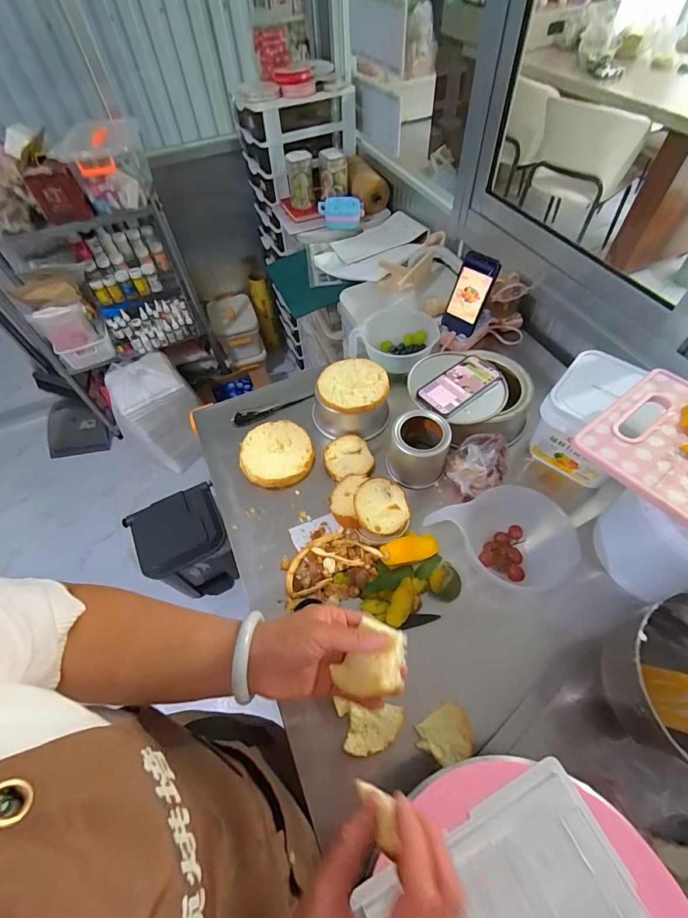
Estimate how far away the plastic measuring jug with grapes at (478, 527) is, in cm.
60.7
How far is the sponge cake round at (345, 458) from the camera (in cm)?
74.6
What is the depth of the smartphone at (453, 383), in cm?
73.8
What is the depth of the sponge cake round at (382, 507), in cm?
65.8
